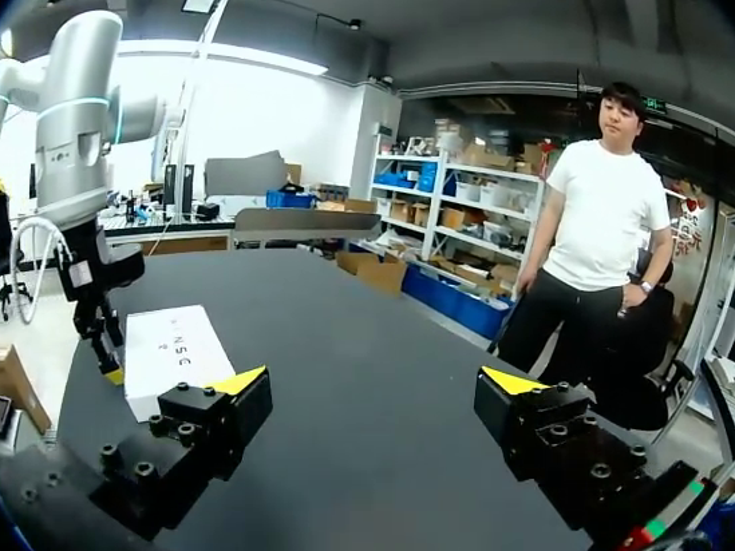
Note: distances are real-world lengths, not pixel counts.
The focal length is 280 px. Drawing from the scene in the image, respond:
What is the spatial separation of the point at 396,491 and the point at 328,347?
0.271 meters

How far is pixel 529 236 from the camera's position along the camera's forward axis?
2144 mm

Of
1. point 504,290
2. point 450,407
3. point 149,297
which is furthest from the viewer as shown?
point 504,290

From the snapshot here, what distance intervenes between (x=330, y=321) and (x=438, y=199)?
2749mm

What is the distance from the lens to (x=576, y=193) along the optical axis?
0.836 metres

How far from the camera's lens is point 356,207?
8.716 feet

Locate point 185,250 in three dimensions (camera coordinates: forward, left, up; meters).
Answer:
(1.415, 1.078, 0.147)

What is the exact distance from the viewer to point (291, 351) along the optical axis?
42.1cm

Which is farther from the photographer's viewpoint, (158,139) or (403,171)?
(403,171)

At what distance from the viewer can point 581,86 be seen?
65.04 inches

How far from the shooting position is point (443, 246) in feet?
10.784

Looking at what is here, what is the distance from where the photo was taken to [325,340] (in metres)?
0.470

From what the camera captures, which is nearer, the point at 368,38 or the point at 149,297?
the point at 149,297

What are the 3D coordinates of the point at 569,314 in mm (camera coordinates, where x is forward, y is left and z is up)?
(889, -789, -155)

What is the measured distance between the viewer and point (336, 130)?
3683 mm

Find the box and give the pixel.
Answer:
(176,345)

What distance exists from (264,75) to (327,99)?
100.6 cm

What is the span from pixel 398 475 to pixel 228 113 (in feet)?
12.224
